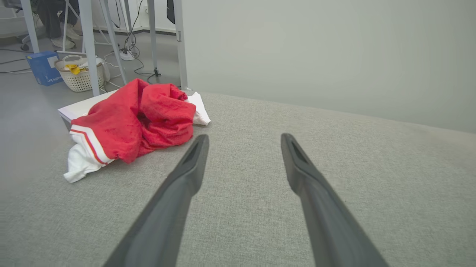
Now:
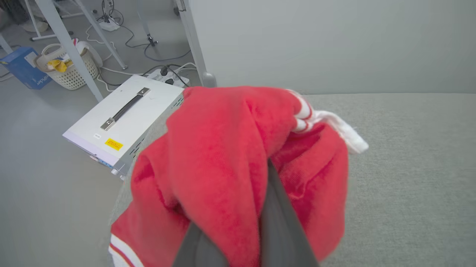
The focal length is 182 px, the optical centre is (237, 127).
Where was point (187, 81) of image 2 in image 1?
hidden
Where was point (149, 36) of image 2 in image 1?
[156, 69]
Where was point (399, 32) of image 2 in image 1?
[315, 76]
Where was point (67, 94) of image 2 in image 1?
[70, 94]
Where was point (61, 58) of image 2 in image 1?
[78, 65]
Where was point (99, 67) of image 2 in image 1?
[106, 81]
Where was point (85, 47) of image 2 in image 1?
[101, 62]
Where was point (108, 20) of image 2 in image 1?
[126, 52]
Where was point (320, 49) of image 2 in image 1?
[265, 82]
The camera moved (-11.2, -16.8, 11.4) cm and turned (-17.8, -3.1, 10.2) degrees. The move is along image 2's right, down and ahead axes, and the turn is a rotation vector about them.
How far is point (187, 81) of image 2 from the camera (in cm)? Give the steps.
In image 1: hidden, so can't triangulate
Depth by eye ≈ 79.9 cm
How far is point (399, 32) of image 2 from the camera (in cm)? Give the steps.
In image 1: (315, 76)
Lens distortion: too large to triangulate
Depth by eye ≈ 36.2 cm
